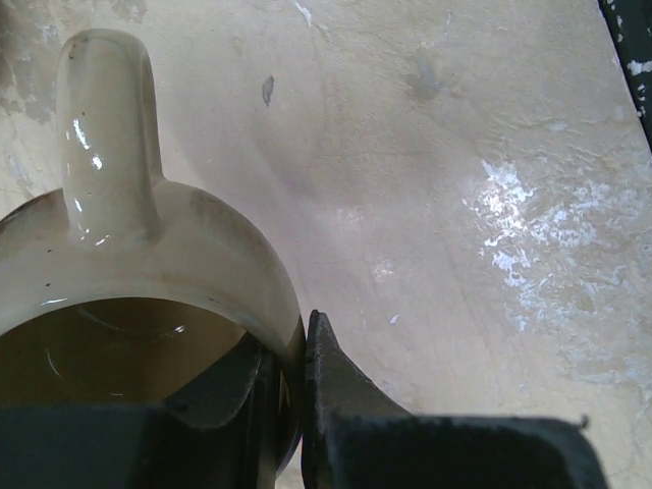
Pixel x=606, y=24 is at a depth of 171 mm.
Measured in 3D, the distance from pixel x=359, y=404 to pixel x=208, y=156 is 209 mm.
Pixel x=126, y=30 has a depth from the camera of 234 mm.
